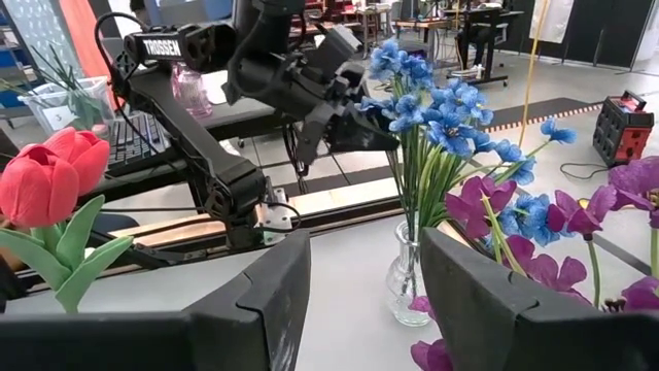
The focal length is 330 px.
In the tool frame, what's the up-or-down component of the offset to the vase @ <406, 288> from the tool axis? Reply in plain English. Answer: Move 0.203 m down.
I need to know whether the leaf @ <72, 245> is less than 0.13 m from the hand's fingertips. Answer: no
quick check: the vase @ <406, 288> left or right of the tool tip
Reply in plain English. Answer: Right!
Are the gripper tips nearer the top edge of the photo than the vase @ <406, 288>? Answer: Yes.
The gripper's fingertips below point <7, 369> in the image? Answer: No.
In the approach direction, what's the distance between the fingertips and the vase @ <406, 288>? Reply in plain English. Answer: That'd be 0.243 m.
